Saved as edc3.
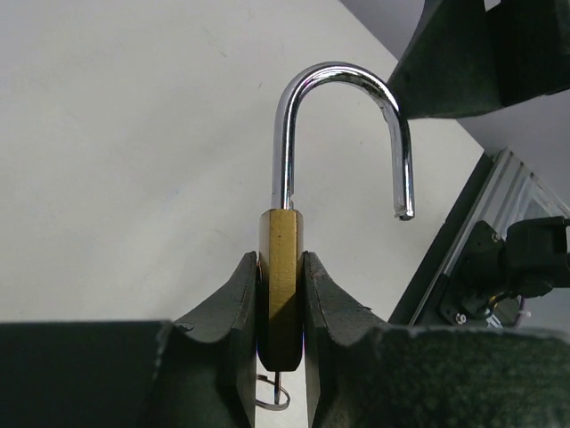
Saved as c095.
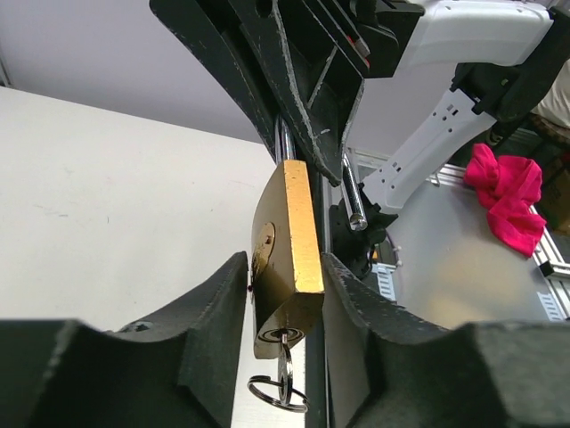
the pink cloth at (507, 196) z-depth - 80.8 cm.
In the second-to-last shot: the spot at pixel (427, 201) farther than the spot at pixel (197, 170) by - 13.5 cm.
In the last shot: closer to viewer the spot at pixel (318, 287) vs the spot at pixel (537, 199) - The spot at pixel (318, 287).
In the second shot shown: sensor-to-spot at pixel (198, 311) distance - 8.5 cm.
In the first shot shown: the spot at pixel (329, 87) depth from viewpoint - 55.1 cm.
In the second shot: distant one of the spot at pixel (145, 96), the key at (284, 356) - The spot at pixel (145, 96).
